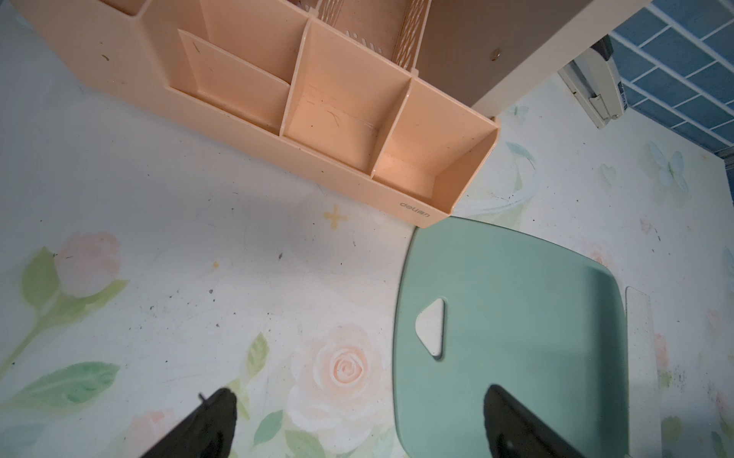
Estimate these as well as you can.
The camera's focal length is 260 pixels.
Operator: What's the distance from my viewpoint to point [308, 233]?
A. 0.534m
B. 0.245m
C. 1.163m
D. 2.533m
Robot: B. 0.245m
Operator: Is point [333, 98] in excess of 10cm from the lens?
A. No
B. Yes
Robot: B. Yes
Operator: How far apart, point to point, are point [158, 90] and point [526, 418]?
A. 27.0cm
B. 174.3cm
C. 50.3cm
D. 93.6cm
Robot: A. 27.0cm
